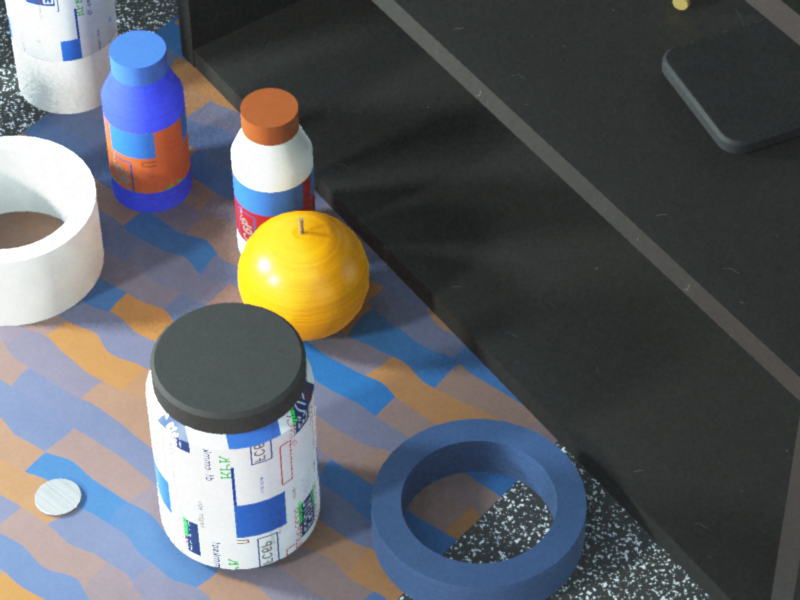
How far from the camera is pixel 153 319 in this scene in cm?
139.3

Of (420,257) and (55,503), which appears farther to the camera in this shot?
(420,257)

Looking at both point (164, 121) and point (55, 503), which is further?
point (164, 121)

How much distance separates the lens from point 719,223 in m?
1.166

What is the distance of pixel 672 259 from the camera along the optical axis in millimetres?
1152

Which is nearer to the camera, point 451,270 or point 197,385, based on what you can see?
point 197,385

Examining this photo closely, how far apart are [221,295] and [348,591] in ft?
0.683

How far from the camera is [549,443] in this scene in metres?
1.301

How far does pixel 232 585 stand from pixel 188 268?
0.214m

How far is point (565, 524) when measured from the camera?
4.156ft

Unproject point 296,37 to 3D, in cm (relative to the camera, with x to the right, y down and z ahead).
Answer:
(-6.0, -15.2, 152.4)

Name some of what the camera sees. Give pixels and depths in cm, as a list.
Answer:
- coin (58, 497): 130.9 cm

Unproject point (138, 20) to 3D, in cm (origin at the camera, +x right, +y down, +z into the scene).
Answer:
(-15.5, -16.5, 155.7)

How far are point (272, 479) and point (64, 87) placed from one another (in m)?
0.352

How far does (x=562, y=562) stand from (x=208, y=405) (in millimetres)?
191

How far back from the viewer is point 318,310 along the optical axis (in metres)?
1.343

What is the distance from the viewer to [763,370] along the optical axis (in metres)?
1.347

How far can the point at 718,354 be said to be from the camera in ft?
4.444
